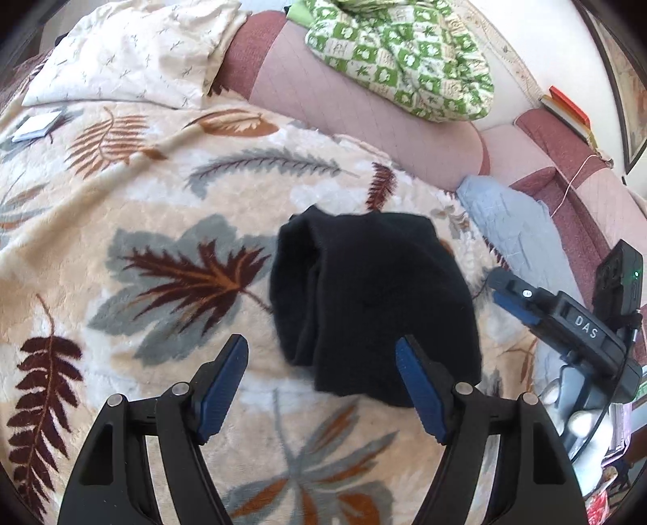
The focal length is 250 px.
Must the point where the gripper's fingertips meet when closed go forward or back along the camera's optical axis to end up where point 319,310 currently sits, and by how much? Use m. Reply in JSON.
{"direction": "forward", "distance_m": 0.027}

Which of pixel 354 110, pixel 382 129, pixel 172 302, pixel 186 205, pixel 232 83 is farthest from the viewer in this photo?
pixel 382 129

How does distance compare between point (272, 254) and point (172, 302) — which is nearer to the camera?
point (172, 302)

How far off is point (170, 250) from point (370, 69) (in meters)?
0.443

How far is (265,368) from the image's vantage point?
16.4cm

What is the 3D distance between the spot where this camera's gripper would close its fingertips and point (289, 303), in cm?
5.5

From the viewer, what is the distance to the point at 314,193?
304 mm

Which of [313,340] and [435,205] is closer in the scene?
[313,340]

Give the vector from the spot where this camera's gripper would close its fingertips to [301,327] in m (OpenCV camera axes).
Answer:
(-0.014, 0.004, 0.037)

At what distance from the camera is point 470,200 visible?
54.7 cm

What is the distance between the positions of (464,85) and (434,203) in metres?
0.277

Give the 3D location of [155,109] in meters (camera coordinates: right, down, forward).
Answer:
(-0.247, -0.240, 0.247)

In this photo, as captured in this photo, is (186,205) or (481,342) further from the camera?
(481,342)

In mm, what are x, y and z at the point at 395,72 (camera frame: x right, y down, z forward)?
(138, -376, 343)

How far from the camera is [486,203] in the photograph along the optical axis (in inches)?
19.83

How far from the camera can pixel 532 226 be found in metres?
0.461

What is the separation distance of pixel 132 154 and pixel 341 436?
34.6cm

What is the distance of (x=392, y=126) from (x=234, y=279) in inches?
18.90

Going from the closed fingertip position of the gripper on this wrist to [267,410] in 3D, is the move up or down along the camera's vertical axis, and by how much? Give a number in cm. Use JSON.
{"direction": "down", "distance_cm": 6.0}

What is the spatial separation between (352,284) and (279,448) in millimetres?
126

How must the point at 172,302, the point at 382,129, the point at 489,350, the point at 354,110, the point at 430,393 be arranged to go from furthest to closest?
the point at 382,129
the point at 354,110
the point at 489,350
the point at 172,302
the point at 430,393

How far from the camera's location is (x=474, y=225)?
1.689ft

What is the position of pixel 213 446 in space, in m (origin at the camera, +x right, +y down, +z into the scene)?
(-0.068, 0.109, 0.116)

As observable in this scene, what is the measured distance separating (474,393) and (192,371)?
15.6cm

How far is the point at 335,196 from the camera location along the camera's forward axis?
1.057 ft

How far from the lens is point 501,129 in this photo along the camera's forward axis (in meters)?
0.658

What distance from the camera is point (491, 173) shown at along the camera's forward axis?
63.7cm
